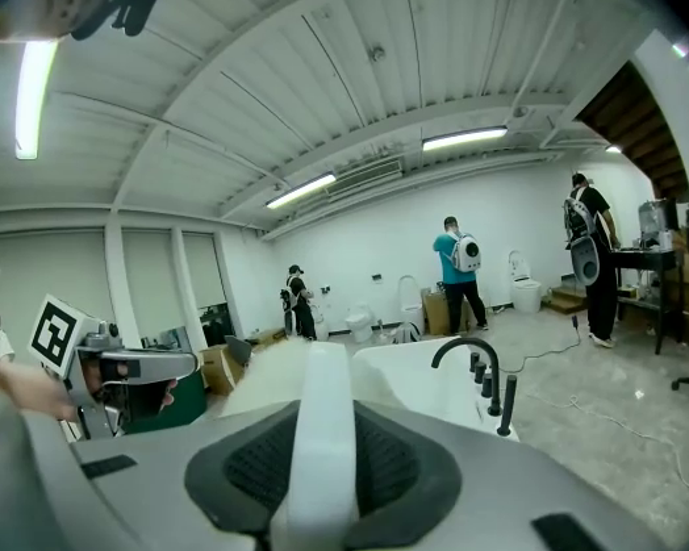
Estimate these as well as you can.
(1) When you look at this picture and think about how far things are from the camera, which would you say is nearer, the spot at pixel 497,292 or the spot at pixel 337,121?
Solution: spot at pixel 337,121
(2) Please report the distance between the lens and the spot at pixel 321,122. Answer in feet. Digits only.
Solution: 6.4
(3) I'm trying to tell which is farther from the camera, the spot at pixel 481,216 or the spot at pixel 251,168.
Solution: spot at pixel 481,216
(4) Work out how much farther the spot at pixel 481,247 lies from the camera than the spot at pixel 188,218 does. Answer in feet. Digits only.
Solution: 1.9
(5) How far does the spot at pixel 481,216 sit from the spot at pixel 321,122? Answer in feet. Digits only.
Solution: 9.3
